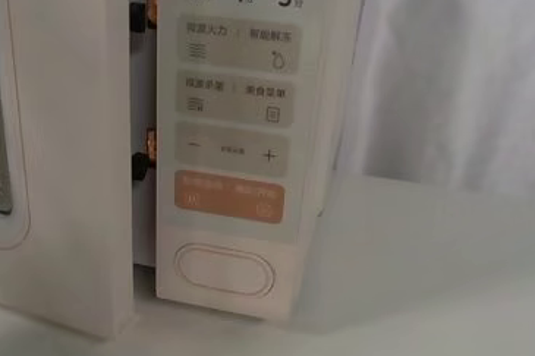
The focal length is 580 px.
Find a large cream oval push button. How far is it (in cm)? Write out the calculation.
Pixel: (227, 270)
Edges: (174, 259), (274, 279)
Apparent span = sqrt((274 - 174)^2 + (279 - 259)^2) = 102 px
Physical span: about 5.7 cm
Distance = focal length * physical span / apparent span = 580 * 5.7 / 102 = 32.4 cm
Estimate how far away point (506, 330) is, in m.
0.36
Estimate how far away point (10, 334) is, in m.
0.33
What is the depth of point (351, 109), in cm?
62.9
